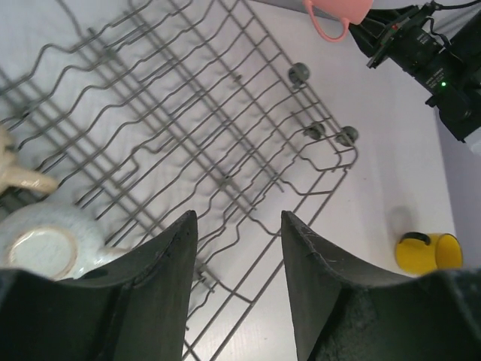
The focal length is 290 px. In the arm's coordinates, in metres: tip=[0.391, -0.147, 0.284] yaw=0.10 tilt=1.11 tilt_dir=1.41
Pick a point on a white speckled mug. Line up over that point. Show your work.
White speckled mug: at (50, 240)
Spot straight below the gripper: (149, 226)
Offset right in the picture ~ -0.099 m
Offset up in the picture ~ -0.014 m
Picture right, in the arm's axes = (cos(yaw), sin(yaw)) = (cos(0.10), sin(0.10)) = (0.995, 0.100)
Picture up, in the arm's axes = (-sin(yaw), cos(yaw)) = (-0.100, 0.995)
Move = offset right * picture right + offset up * picture up = -0.099 * (0.995, 0.100) + (-0.014) * (-0.100, 0.995) = (-0.097, -0.024) m
New position = tip + move = (0.391, -0.147) + (-0.097, -0.024) = (0.294, -0.171) m
Distance to move = sqrt((-0.097)**2 + (-0.024)**2) = 0.100 m
Already lined up (within 0.02 m)? 0.100 >= 0.02, so no
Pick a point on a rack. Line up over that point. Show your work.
Rack: at (176, 109)
Spot straight below the gripper: (149, 226)
Offset right in the picture ~ 0.029 m
Offset up in the picture ~ 0.164 m
Picture right, in the arm's axes = (cos(yaw), sin(yaw)) = (cos(0.10), sin(0.10)) = (0.995, 0.100)
Picture up, in the arm's axes = (-sin(yaw), cos(yaw)) = (-0.100, 0.995)
Move = offset right * picture right + offset up * picture up = 0.029 * (0.995, 0.100) + 0.164 * (-0.100, 0.995) = (0.012, 0.166) m
New position = tip + move = (0.391, -0.147) + (0.012, 0.166) = (0.403, 0.019) m
Distance to move = sqrt(0.012**2 + 0.166**2) = 0.166 m
Already lined up (within 0.02 m)? 0.166 >= 0.02, so no
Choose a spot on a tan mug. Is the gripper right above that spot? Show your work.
Tan mug: at (13, 176)
Spot straight below the gripper: (149, 226)
Offset right in the picture ~ -0.135 m
Offset up in the picture ~ 0.044 m
Picture right, in the arm's axes = (cos(yaw), sin(yaw)) = (cos(0.10), sin(0.10)) = (0.995, 0.100)
Picture up, in the arm's axes = (-sin(yaw), cos(yaw)) = (-0.100, 0.995)
Move = offset right * picture right + offset up * picture up = -0.135 * (0.995, 0.100) + 0.044 * (-0.100, 0.995) = (-0.139, 0.030) m
New position = tip + move = (0.391, -0.147) + (-0.139, 0.030) = (0.252, -0.117) m
Distance to move = sqrt((-0.139)**2 + 0.030**2) = 0.142 m
Lined up (within 0.02 m)? 0.142 >= 0.02, so no
